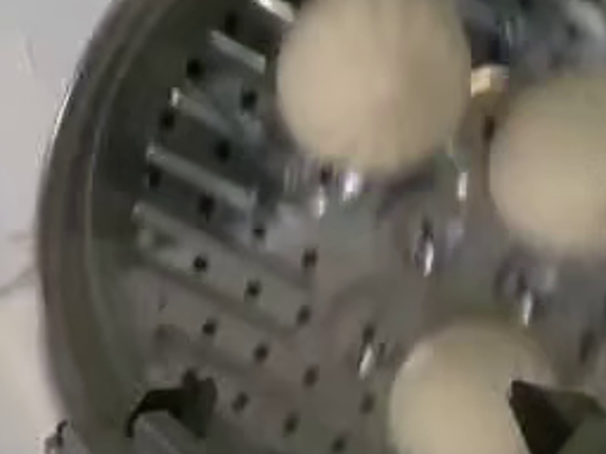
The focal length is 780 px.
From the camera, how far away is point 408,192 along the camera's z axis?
32.8cm

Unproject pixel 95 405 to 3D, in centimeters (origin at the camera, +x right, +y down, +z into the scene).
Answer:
(-7.1, 6.1, 27.0)

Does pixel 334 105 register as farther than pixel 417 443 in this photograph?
No

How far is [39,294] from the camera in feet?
0.812

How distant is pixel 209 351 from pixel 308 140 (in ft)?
0.346

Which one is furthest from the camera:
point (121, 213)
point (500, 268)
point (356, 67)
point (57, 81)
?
point (57, 81)

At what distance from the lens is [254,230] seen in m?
0.325

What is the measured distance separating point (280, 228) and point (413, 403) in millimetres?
91

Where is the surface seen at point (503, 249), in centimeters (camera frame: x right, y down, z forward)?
(8.8, 1.0, 33.8)

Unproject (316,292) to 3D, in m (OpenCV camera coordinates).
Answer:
(0.006, 0.028, 0.332)

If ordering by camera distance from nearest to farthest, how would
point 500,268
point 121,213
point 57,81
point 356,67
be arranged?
1. point 356,67
2. point 121,213
3. point 500,268
4. point 57,81

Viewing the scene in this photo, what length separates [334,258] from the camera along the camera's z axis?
330 millimetres

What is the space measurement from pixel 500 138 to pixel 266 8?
10.8 cm

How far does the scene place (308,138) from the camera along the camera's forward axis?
28.1cm

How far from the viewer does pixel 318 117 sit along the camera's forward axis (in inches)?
10.75

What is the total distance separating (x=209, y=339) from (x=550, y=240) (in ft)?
0.480

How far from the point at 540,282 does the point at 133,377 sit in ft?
0.594

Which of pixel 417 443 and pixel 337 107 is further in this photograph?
pixel 417 443

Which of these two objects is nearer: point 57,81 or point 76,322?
point 76,322

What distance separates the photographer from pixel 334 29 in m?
0.266

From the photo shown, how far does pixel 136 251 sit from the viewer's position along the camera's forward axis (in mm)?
319

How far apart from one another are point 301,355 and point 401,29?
147mm

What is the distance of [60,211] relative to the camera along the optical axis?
24.6cm
